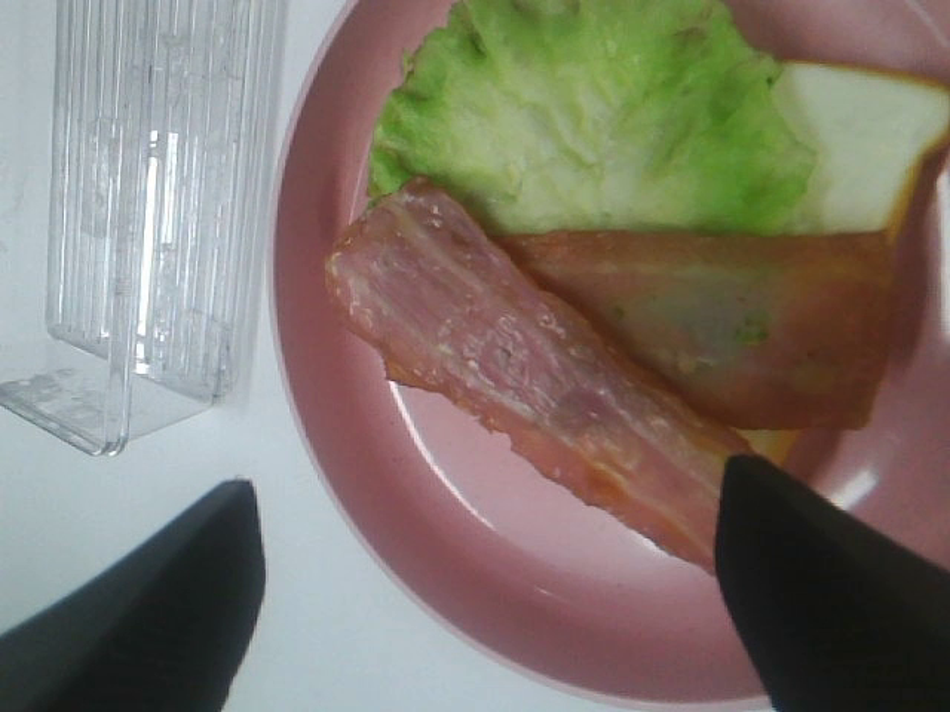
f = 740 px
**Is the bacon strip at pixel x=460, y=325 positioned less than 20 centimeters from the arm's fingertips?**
Yes

